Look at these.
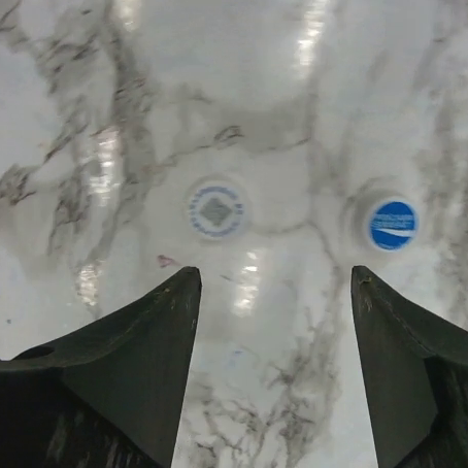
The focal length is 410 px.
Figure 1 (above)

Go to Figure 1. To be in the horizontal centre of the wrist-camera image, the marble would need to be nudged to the right.
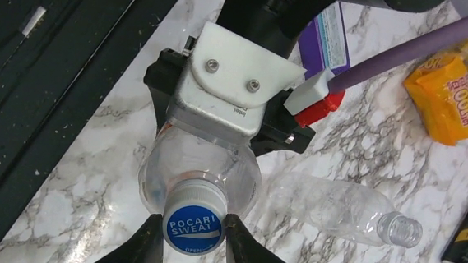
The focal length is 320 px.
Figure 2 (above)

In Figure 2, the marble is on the right.
